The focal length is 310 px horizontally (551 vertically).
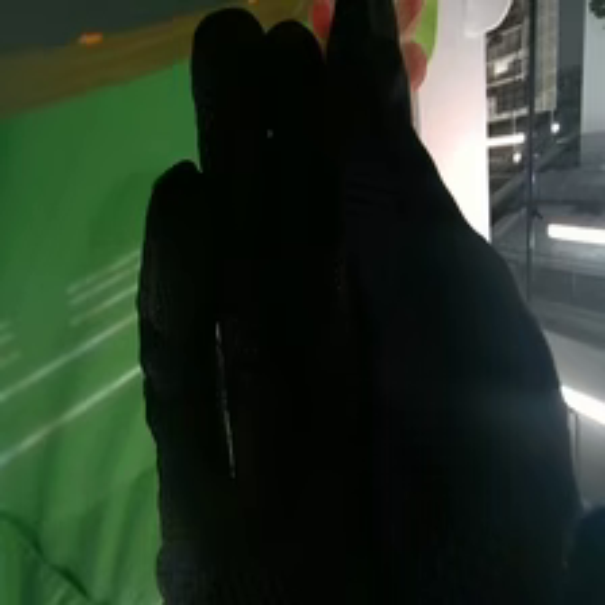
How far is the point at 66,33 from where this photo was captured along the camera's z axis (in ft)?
0.781

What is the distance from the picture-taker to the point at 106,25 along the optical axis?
0.248m
